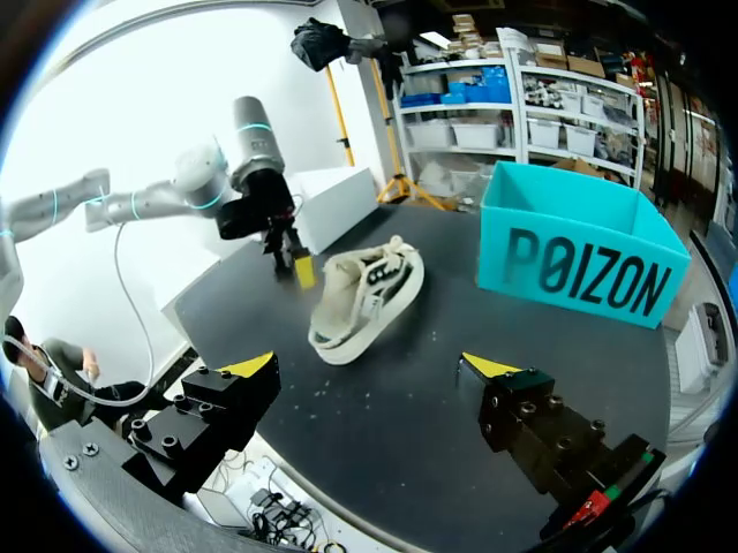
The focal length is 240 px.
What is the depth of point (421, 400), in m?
0.271
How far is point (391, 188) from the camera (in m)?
2.422
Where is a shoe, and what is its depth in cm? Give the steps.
Pixel: (366, 298)
Edge pixels: (325, 262), (390, 324)
Span in the image = √((390 − 325)² + (324 − 262)²) = 90 px
True span ≈ 14.2 cm
Distance = focal length × true span ÷ span in the image = 240 × 14.2 ÷ 90 = 37.9 cm
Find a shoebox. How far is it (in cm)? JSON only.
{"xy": [575, 259], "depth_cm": 25.8}
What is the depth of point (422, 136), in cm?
205.3
